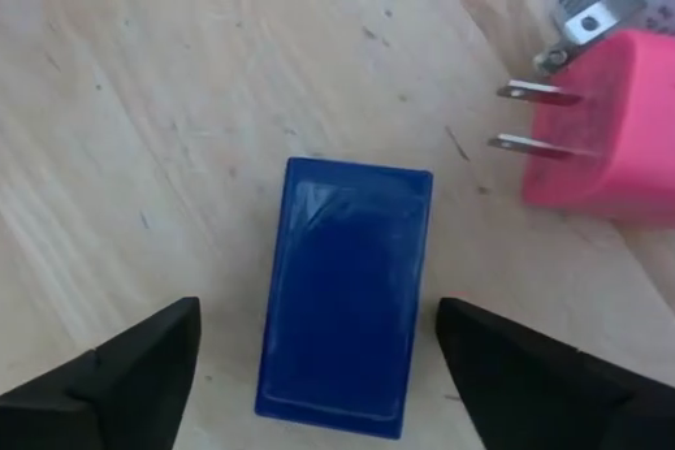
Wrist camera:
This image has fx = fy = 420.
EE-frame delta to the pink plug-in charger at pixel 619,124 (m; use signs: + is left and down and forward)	[-0.052, -0.049, -0.018]
